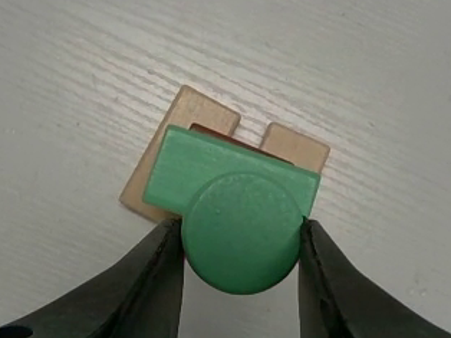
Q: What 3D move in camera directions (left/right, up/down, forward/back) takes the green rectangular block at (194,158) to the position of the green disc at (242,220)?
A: right 0.8 inches, down 0.6 inches and back 2.7 inches
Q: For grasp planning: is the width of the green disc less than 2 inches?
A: yes
